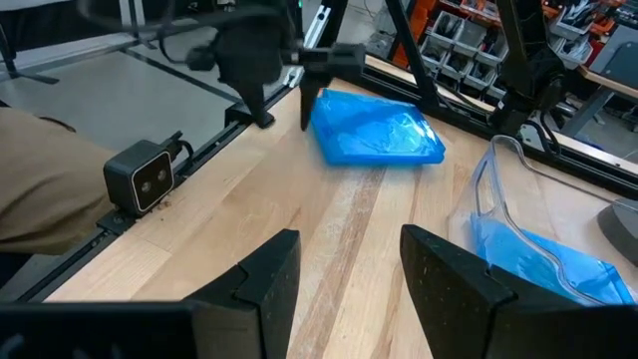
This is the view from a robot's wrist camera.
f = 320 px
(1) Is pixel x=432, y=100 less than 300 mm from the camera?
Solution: Nope.
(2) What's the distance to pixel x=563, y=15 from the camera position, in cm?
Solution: 161 cm.
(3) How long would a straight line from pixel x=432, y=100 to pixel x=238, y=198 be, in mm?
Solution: 406 mm.
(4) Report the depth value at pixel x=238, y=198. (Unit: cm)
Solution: 32 cm.
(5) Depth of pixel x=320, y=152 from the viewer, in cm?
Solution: 42 cm.
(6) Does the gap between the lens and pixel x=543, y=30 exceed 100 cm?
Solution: Nope.
